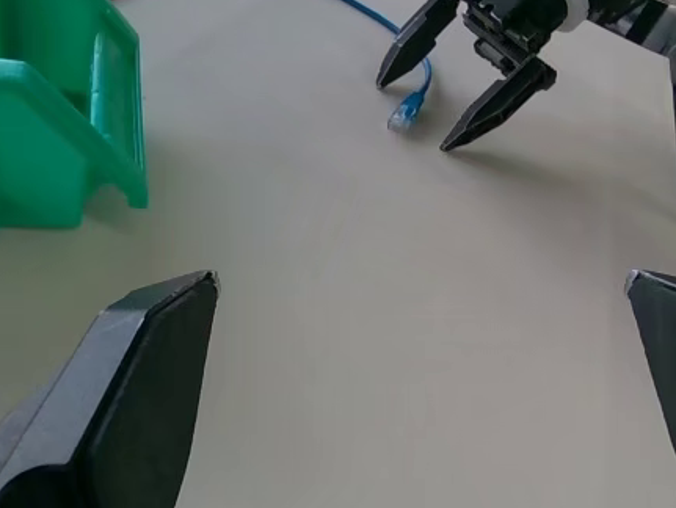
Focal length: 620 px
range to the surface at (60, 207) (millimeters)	253
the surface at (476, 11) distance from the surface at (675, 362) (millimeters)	323
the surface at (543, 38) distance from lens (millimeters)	366
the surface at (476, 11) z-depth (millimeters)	365
